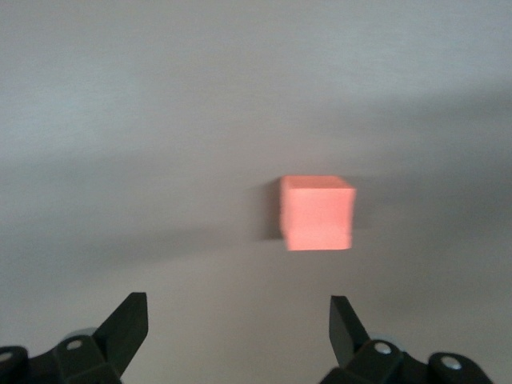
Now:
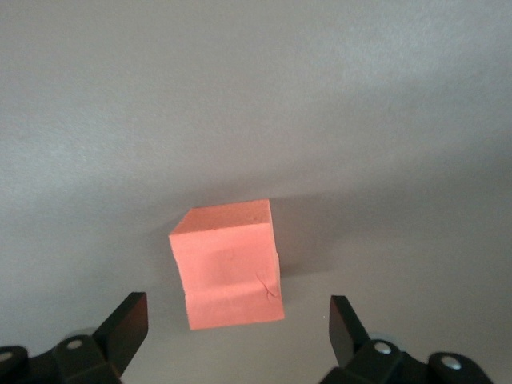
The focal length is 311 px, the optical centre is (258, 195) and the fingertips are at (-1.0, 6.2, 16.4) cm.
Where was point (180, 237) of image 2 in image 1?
[294, 191]
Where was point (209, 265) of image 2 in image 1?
[310, 210]
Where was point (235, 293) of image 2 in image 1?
[323, 230]
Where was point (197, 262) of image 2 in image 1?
[303, 208]
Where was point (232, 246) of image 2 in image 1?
[326, 200]
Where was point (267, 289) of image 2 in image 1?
[343, 230]
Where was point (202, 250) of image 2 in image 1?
[307, 200]
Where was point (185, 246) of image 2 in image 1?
[297, 196]
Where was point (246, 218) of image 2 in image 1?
[333, 184]
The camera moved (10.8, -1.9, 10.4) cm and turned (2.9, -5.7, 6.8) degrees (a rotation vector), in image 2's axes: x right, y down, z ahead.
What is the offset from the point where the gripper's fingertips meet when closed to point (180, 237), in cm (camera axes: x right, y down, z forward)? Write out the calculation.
In image 1: (294, 191)
Lens distortion: small
With the camera's turn undone = (294, 191) rotated by (-2.9, 5.7, -6.8) degrees = (326, 201)
Parallax in x = 326 − 180 = 146 px
Pixels from centre = 326 − 258 = 68 px
Depth = (focal length × move right − pixels from centre × move ahead) ÷ parallax = (311 × 10.8 − 68 × 10.4) ÷ 146 = (3358.8 − 707.2) ÷ 146 = 2651.6 ÷ 146 = 18.2 cm
Right of the camera = (x − centre x) × depth ÷ focal length = (180 − 258) × 18.2 ÷ 311 = -4.6 cm
Down from the camera = (y − centre y) × depth ÷ focal length = (237 − 195) × 18.2 ÷ 311 = 2.5 cm
From the fingertips = (right, down, depth) − fingertips = (-4.6, 2.5, 18.2) − (-1.0, 6.2, 16.4) = (-3.6, -3.7, 1.8) cm
Between the fingers? no
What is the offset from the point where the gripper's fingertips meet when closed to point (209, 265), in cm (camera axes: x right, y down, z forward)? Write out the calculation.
In image 1: (310, 210)
Lens distortion: small
With the camera's turn undone = (310, 210) rotated by (-2.9, 5.7, -6.8) degrees = (345, 218)
Parallax in x = 345 − 209 = 136 px
Pixels from centre = 345 − 258 = 87 px
Depth = (focal length × move right − pixels from centre × move ahead) ÷ parallax = (311 × 10.8 − 87 × 10.4) ÷ 136 = (3358.8 − 904.8) ÷ 136 = 2454 ÷ 136 = 18.0 cm
Right of the camera = (x − centre x) × depth ÷ focal length = (209 − 258) × 18.0 ÷ 311 = -2.8 cm
Down from the camera = (y − centre y) × depth ÷ focal length = (265 − 195) × 18.0 ÷ 311 = 4.1 cm
From the fingertips = (right, down, depth) − fingertips = (-2.8, 4.1, 18.0) − (-1.0, 6.2, 16.4) = (-1.8, -2.1, 1.6) cm
Between the fingers? no
